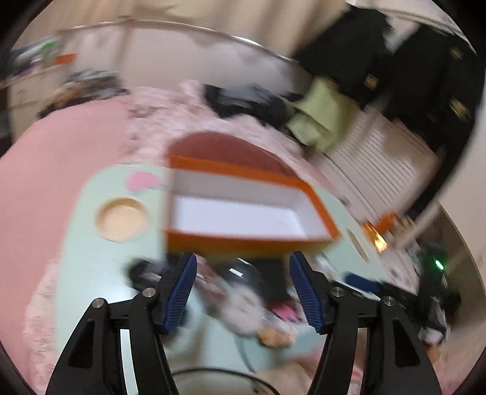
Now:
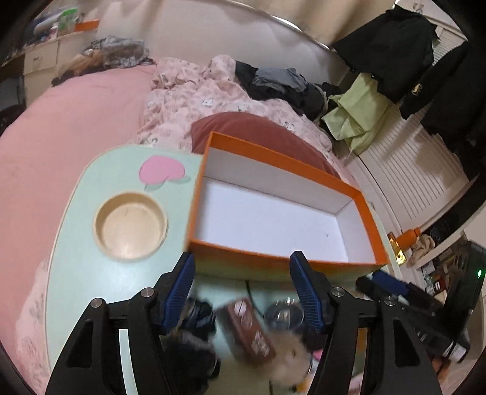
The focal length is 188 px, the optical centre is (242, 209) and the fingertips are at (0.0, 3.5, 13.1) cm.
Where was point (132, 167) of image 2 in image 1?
[119, 181]
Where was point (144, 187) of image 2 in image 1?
[130, 193]
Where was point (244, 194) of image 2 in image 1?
[208, 201]
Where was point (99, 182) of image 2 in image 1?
[97, 193]
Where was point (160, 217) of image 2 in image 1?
[143, 213]
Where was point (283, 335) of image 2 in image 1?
[242, 290]
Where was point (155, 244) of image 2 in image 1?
[141, 230]
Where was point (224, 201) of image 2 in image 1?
[190, 207]
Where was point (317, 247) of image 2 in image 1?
[275, 230]
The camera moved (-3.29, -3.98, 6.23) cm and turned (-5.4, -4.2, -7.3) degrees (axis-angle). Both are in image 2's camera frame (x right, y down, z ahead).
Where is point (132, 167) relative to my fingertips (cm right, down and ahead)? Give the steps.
In image 1: (119, 181)
Lens distortion: too large to triangulate
Estimated depth ~ 18.2 cm
Right of the camera ~ -12.4 cm
Down from the camera ~ -4.6 cm
Offset = (right, down, depth) - fingertips = (-12.4, -4.6, 18.2) - (0.0, 3.5, 13.1) = (-12.4, -8.1, 5.1) cm
Between the fingers? no
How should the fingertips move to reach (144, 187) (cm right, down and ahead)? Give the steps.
In image 1: (130, 193)
Lens distortion: too large to triangulate
Estimated depth ~ 17.6 cm
Right of the camera ~ -10.2 cm
Down from the camera ~ -2.3 cm
Offset = (right, down, depth) - fingertips = (-10.2, -2.3, 17.6) - (0.0, 3.5, 13.1) = (-10.2, -5.8, 4.5) cm
Between the fingers? no
